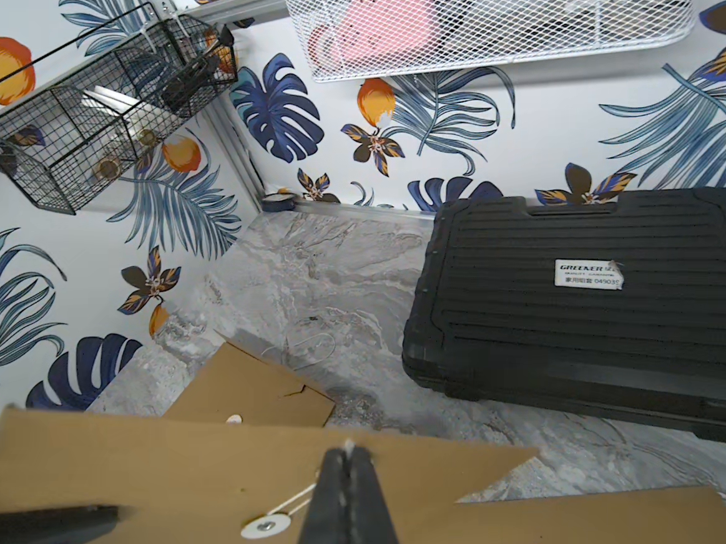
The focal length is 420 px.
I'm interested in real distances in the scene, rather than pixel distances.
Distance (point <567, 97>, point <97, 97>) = 0.645m
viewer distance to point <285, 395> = 0.600m
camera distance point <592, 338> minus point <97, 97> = -0.114m
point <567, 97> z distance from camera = 0.543m
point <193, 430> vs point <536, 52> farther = point <536, 52>
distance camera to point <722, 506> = 0.393m
